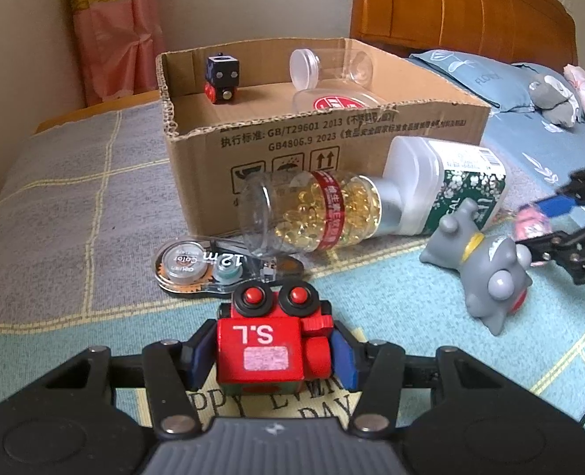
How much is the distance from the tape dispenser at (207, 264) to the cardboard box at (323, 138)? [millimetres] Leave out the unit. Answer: 99
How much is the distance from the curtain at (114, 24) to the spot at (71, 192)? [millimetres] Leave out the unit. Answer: 654
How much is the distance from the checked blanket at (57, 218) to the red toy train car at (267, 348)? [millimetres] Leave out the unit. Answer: 202
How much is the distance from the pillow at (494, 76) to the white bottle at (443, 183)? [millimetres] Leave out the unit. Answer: 1011
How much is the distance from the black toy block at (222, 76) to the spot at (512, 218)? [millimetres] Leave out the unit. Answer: 311
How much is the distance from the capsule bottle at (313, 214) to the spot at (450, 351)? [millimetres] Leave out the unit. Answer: 96
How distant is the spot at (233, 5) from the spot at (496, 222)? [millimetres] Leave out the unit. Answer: 1121
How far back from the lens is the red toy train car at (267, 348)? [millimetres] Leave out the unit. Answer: 127
